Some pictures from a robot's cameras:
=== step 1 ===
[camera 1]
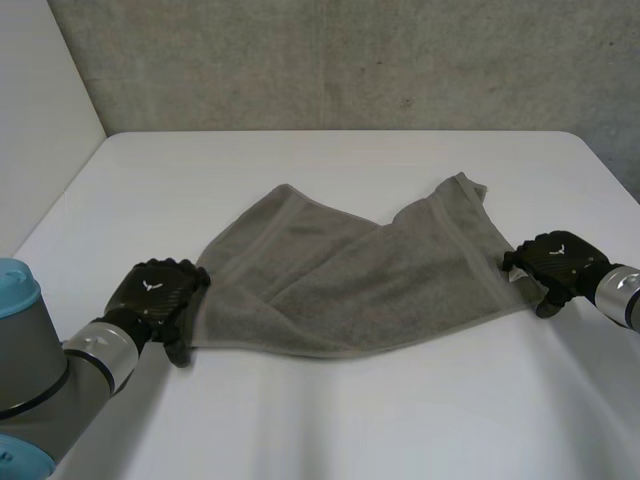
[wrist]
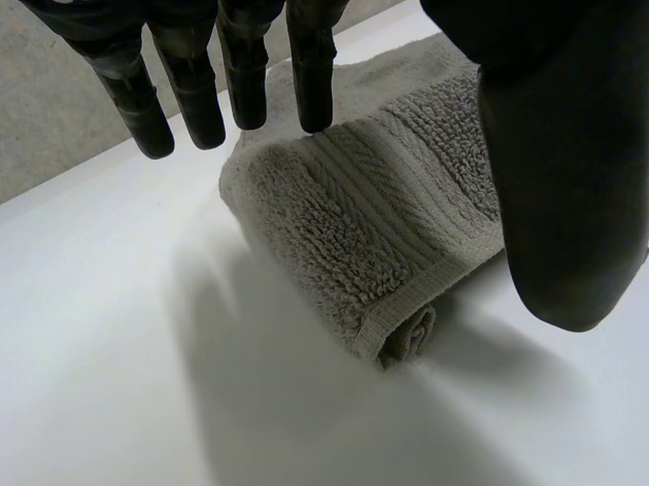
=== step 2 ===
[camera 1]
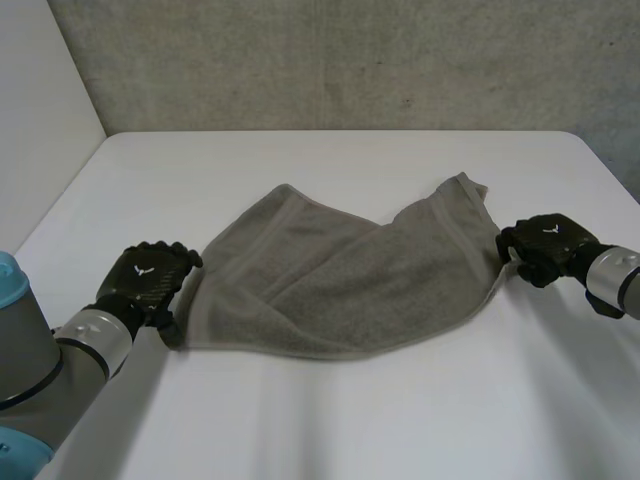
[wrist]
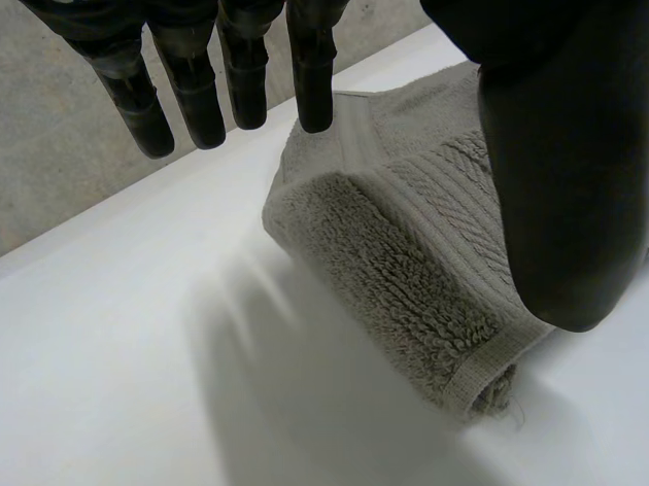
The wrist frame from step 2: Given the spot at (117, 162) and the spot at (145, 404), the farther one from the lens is the spot at (117, 162).
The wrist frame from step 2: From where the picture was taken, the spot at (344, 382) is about 0.150 m away.
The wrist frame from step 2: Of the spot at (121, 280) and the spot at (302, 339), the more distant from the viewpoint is the spot at (121, 280).
